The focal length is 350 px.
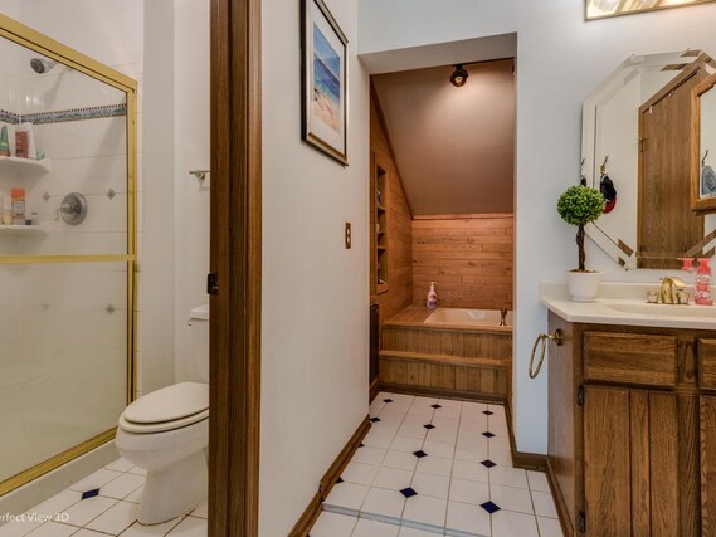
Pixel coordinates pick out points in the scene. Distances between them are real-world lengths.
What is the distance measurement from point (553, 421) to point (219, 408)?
5.02ft

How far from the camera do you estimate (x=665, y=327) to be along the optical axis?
1.15 m

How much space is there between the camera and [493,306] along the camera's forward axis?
12.5 feet

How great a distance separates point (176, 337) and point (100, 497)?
796mm

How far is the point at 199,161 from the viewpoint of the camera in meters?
2.07

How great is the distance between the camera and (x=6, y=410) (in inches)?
69.6

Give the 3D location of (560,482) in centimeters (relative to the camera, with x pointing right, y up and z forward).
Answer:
(89, -93, 150)

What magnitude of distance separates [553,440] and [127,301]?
2.42m

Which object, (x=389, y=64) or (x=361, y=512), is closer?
(x=361, y=512)

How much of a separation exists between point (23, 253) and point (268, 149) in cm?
161

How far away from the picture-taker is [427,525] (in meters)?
1.43

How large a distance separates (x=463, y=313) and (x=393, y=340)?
3.82 ft

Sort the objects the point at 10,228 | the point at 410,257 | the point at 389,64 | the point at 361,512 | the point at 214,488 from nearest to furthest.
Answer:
the point at 214,488 < the point at 361,512 < the point at 10,228 < the point at 389,64 < the point at 410,257

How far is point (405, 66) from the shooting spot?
219cm

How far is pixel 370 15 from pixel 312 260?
157cm

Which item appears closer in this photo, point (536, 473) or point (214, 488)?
point (214, 488)

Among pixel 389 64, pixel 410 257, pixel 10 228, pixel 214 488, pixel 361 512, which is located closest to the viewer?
pixel 214 488

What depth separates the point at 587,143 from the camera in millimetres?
1714

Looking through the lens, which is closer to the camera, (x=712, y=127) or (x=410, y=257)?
(x=712, y=127)

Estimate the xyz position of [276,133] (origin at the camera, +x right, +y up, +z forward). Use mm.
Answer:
(-286, 474, 1253)

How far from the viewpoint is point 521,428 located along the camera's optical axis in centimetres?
186

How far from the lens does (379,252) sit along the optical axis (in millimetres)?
3186

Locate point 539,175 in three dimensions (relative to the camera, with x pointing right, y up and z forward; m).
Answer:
(0.95, 0.48, 1.79)
